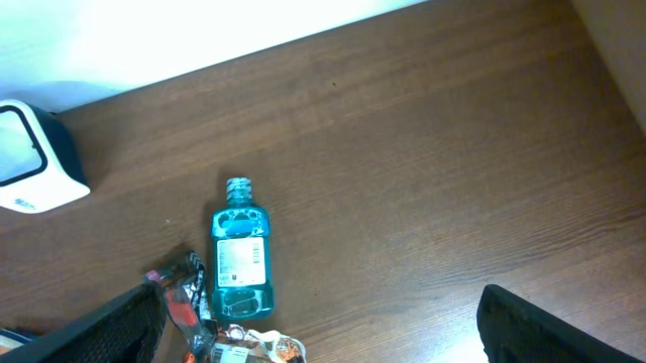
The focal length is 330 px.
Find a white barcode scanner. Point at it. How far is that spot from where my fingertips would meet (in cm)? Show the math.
Where the fingertips would meet: at (319, 300), depth: about 9.5 cm
White barcode scanner: at (43, 182), depth: about 39.6 cm
Ahead = object depth - fingertip depth = 39.6 - 9.5 = 30.1 cm
Right of the fingertips: about -33.8 cm
Down from the fingertips: about -3.3 cm
Total distance = sqrt(ahead^2 + right^2 + down^2) = sqrt(30.1^2 + (-33.8)^2 + (-3.3)^2) = 45.4 cm
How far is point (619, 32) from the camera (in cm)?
47.8
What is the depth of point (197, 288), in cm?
41.3
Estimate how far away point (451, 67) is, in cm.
49.8
